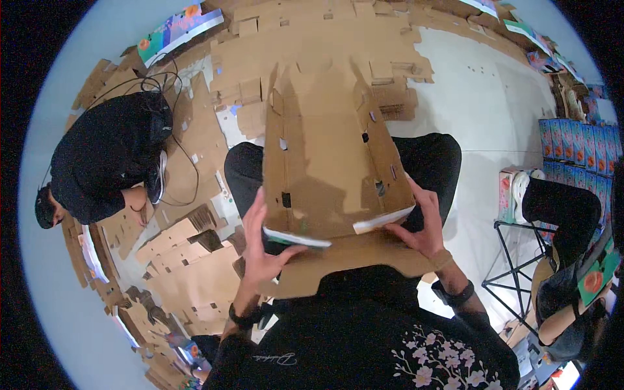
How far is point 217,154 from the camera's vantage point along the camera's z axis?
724 millimetres

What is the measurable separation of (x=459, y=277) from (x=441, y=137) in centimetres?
37.8

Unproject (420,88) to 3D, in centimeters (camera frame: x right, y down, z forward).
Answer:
(38.3, -46.6, 61.9)

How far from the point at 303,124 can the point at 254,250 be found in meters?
0.420

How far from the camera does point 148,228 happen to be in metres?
0.797

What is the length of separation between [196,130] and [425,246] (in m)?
0.911

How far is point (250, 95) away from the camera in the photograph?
620 millimetres

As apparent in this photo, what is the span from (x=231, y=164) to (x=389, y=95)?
568 mm

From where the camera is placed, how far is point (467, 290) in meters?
0.322

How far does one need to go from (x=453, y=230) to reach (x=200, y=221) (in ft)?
3.631

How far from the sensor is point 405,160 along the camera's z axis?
488mm

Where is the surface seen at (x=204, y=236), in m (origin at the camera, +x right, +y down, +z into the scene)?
(-0.489, 0.125, 0.716)

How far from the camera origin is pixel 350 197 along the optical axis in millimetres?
502

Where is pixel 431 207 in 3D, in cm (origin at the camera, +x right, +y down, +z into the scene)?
(19.8, 0.2, 32.6)

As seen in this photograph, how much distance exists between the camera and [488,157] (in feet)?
2.132

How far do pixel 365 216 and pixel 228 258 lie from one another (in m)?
0.558

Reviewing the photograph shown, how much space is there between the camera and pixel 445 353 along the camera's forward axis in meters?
0.164

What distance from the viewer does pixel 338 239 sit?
0.400 meters
